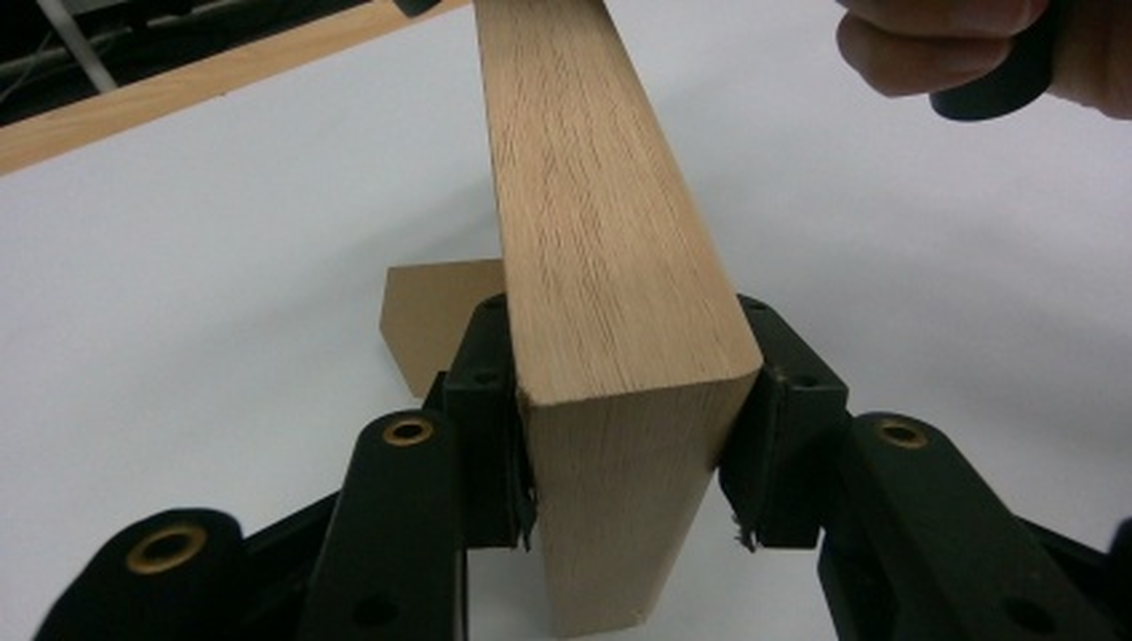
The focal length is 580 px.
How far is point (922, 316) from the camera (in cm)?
22.2
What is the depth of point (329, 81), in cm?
33.6
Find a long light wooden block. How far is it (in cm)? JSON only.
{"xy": [639, 359], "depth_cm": 6.3}
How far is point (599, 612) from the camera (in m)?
0.137
